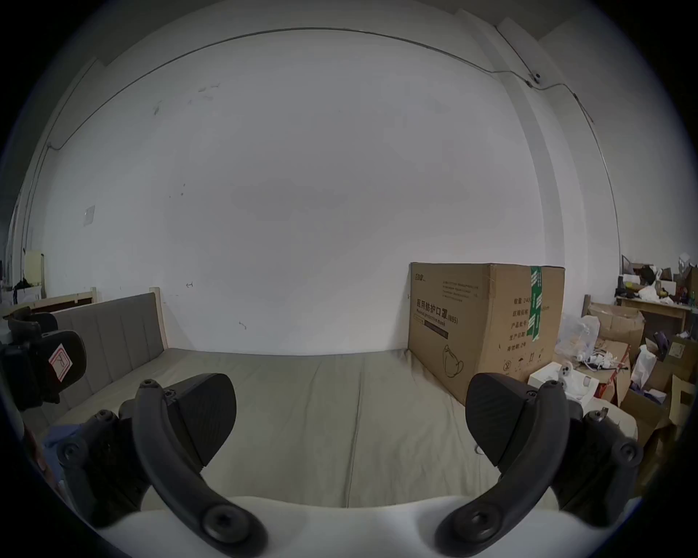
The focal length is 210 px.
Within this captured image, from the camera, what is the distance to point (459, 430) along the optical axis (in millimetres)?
451

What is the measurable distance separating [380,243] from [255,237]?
2.190 feet

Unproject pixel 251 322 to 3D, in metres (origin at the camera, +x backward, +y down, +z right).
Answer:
(-1.030, 0.236, -0.533)

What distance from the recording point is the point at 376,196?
3.508 ft

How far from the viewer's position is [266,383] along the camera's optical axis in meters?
0.747

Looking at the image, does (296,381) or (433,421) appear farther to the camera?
(296,381)

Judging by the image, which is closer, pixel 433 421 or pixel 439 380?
pixel 433 421

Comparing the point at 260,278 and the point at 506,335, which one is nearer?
the point at 506,335

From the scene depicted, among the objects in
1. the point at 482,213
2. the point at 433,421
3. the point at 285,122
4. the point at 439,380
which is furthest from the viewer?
the point at 482,213

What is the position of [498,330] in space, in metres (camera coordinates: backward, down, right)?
(-0.538, 0.164, 0.482)

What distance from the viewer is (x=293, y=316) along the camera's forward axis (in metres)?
1.058

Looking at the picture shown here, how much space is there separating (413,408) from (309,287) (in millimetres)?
745

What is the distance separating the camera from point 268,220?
100.9 cm

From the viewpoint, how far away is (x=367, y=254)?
1.088 metres

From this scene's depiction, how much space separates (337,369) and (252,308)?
1.809ft

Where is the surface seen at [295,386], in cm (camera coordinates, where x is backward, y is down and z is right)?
(-74.6, 43.2, -21.8)

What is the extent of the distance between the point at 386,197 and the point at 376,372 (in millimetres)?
902

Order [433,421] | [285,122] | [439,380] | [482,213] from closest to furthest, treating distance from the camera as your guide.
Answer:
[433,421] → [439,380] → [285,122] → [482,213]

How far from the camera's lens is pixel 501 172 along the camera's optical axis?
3.682 feet

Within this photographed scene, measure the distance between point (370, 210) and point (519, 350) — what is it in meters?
0.961

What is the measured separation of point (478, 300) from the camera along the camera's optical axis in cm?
57.8

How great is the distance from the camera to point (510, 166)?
3.690 feet

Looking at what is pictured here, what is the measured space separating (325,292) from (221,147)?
3.608 ft
